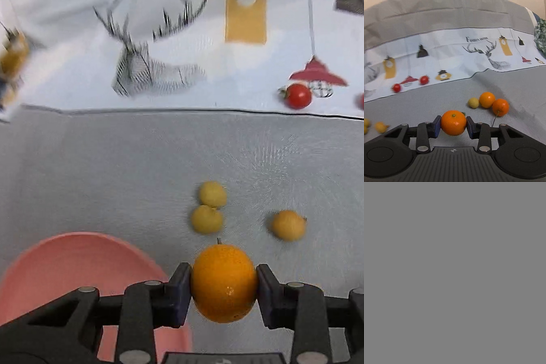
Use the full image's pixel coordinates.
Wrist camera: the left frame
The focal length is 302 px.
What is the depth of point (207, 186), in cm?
28.9
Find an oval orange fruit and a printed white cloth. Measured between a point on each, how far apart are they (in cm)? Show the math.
Oval orange fruit: pixel (224, 271), depth ≈ 12.9 cm
Printed white cloth: pixel (246, 60), depth ≈ 38.0 cm
Offset across the image ≈ 22.0 cm
Depth offset = 38.0 − 12.9 = 25.1 cm
Straight-line distance = √(offset across the image² + depth offset²) = √(22.0² + 25.1²) = 33.4 cm
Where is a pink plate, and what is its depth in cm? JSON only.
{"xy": [72, 263], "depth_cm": 25.3}
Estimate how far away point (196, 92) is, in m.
0.360
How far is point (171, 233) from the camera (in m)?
0.285
